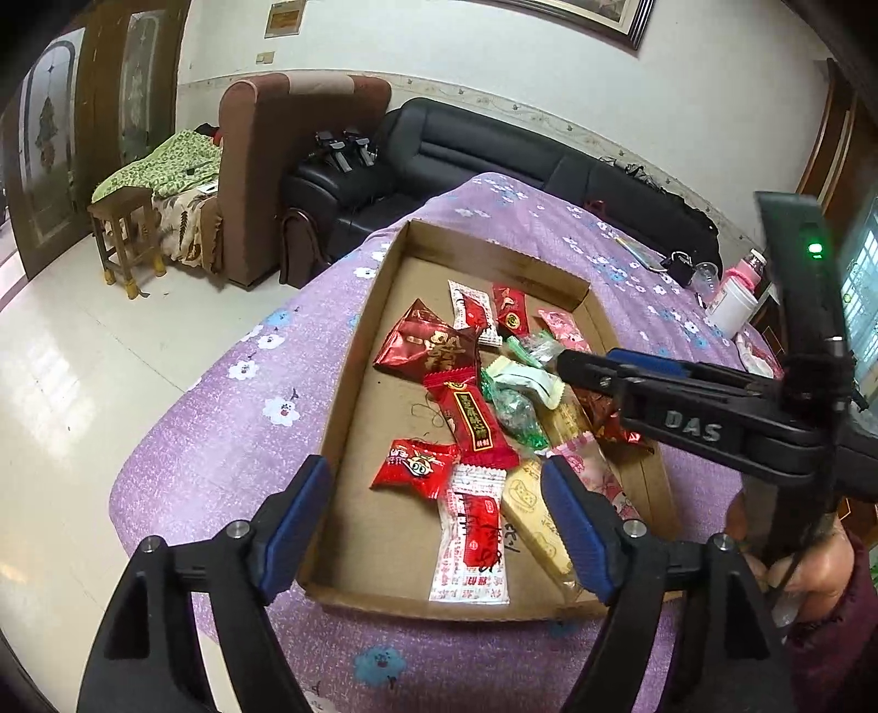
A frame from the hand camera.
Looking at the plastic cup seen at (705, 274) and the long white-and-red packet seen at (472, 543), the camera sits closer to the long white-and-red packet.
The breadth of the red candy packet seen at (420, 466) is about 3.2 centimetres.
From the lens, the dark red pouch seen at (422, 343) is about 20.6 centimetres away.
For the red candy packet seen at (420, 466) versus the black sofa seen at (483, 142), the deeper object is the black sofa.
